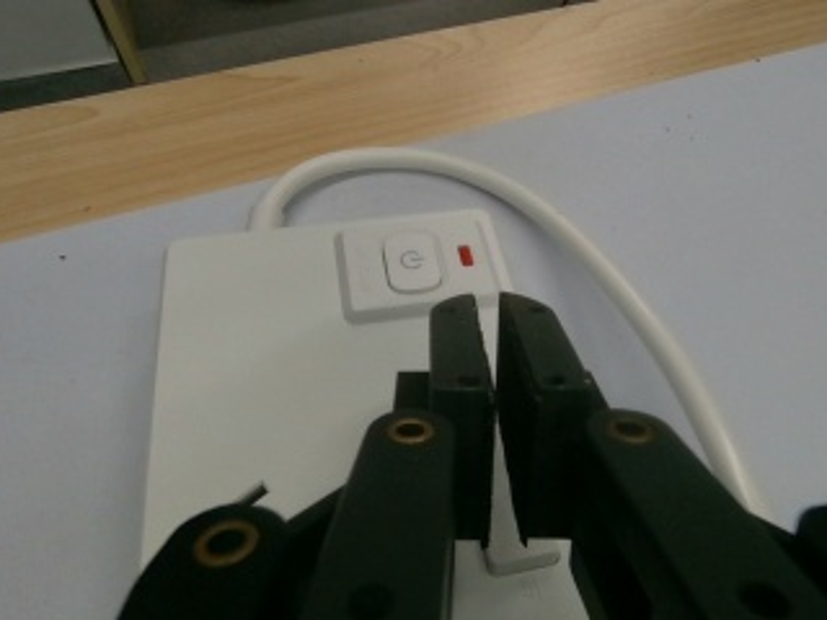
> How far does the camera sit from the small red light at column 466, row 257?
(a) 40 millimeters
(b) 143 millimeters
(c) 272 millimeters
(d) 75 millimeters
b
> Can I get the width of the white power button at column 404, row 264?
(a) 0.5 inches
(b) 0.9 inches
a
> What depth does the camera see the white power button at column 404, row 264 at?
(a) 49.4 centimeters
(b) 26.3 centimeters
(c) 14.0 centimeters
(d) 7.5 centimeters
c
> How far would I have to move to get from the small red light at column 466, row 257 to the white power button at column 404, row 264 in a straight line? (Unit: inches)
0.6 inches
